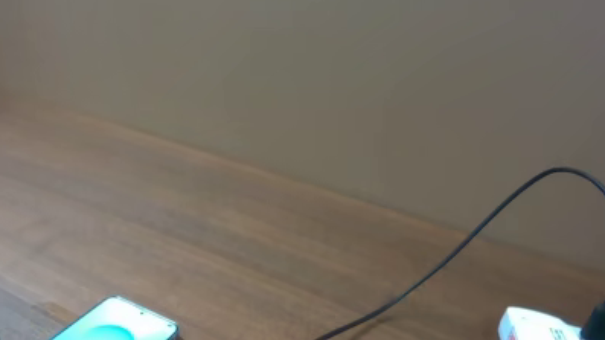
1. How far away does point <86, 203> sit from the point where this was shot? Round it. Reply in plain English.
52 cm or so.
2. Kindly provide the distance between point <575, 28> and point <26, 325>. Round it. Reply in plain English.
56 cm
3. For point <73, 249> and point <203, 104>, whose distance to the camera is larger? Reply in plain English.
Point <203, 104>, by depth.
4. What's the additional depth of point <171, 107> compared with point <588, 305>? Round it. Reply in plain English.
Point <171, 107> is 22 cm farther back.
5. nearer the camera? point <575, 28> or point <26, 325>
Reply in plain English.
Point <26, 325> is closest.
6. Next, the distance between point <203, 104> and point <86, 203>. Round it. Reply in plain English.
That's roughly 24 cm.
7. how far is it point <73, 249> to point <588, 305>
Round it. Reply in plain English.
About 49 cm.
